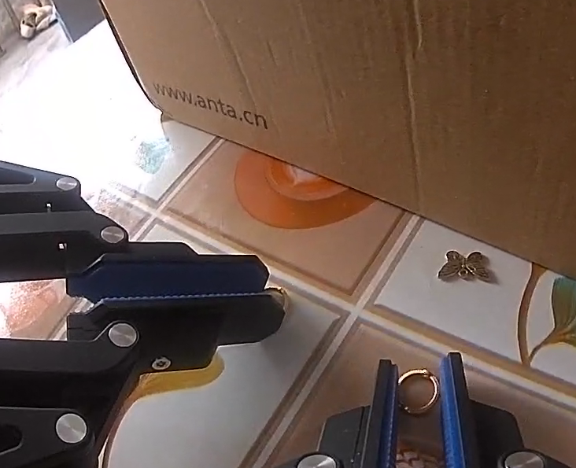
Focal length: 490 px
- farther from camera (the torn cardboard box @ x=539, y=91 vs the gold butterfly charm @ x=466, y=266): the gold butterfly charm
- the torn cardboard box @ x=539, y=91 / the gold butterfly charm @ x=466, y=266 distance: 66 millimetres
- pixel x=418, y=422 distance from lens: 118 millimetres
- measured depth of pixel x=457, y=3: 86 millimetres
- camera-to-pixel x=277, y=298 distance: 146 millimetres
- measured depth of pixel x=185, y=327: 123 millimetres
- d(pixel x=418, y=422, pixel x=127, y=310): 81 millimetres
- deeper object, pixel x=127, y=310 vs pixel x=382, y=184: pixel x=382, y=184
